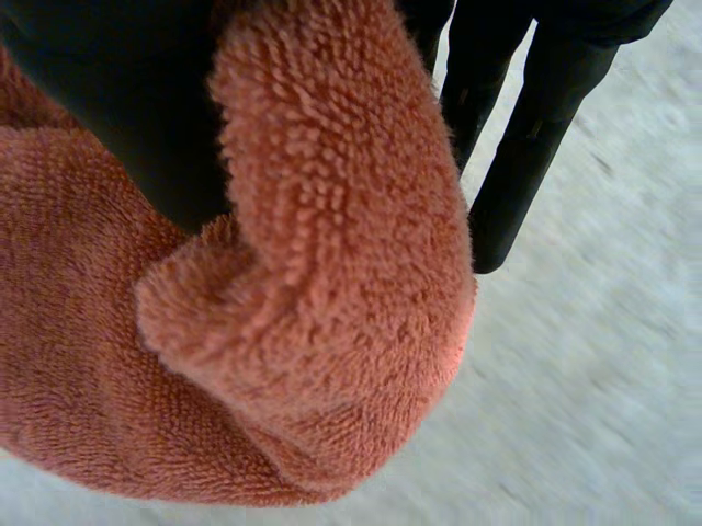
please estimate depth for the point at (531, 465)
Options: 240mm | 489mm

489mm

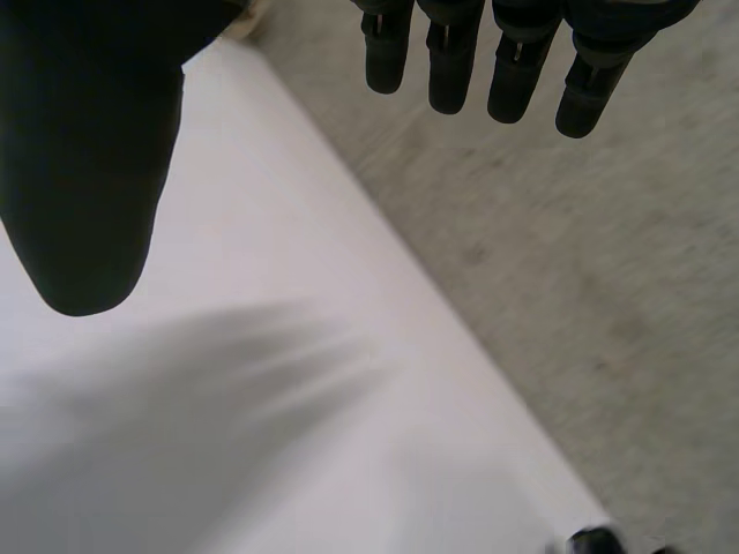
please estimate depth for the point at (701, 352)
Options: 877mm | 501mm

501mm

